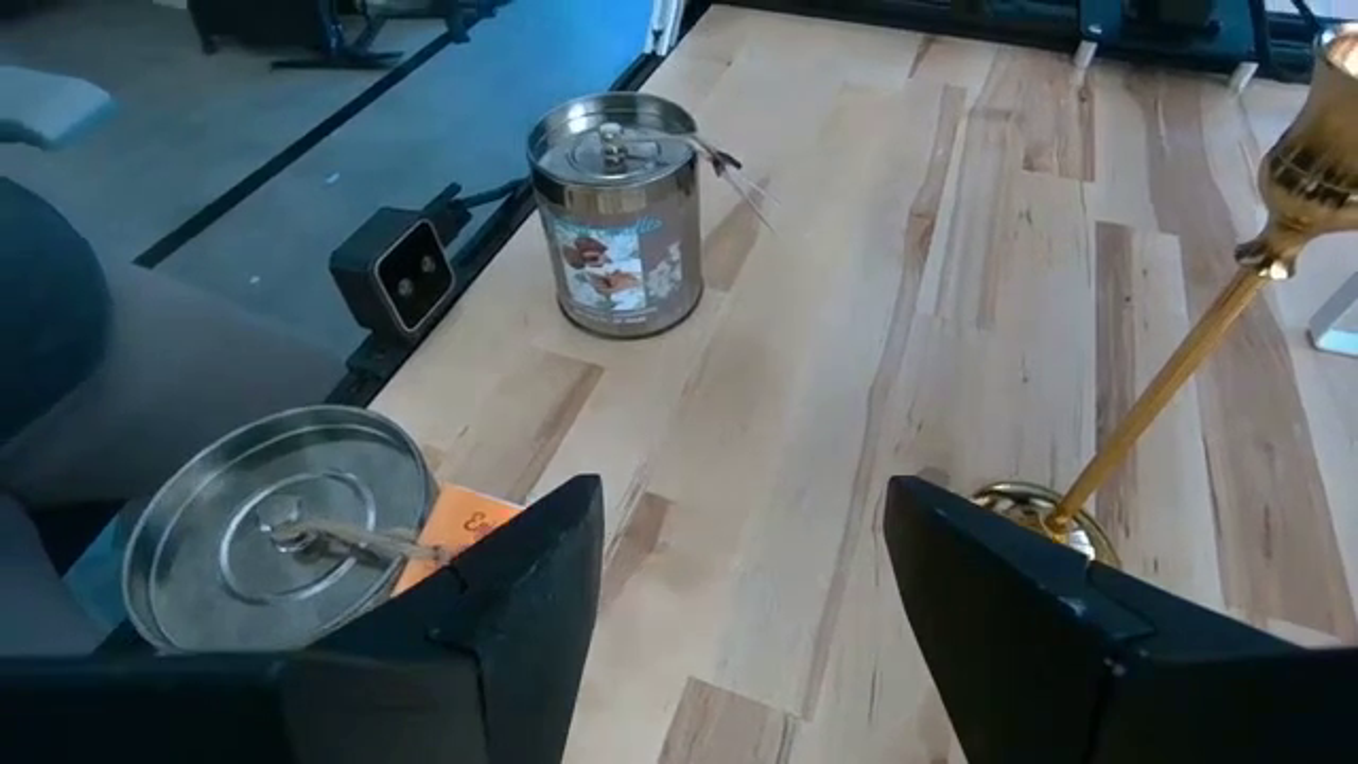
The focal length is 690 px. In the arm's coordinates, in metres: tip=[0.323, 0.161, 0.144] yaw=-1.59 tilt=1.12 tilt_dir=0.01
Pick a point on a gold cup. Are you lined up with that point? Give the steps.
Gold cup: at (1308, 168)
Spot straight below the gripper: below the picture
Gap right in the picture ≈ 0.108 m
Gap up in the picture ≈ 0.057 m
Picture right, in the arm's axes = (cos(yaw), sin(yaw)) = (cos(-1.59), sin(-1.59)) = (-0.019, -1.000)
Picture up, in the arm's axes = (-sin(yaw), cos(yaw)) = (1.000, -0.019)
Move = gap right * picture right + gap up * picture up = 0.108 * (-0.019, -1.000) + 0.057 * (1.000, -0.019) = (0.055, -0.109) m
Goal = tip + move = (0.323, 0.161) + (0.055, -0.109) = (0.378, 0.052) m
Length of the move = sqrt(0.055^2 + (-0.109)^2) = 0.122 m
Lined up (within 0.02 m)? 0.122 >= 0.02, so no
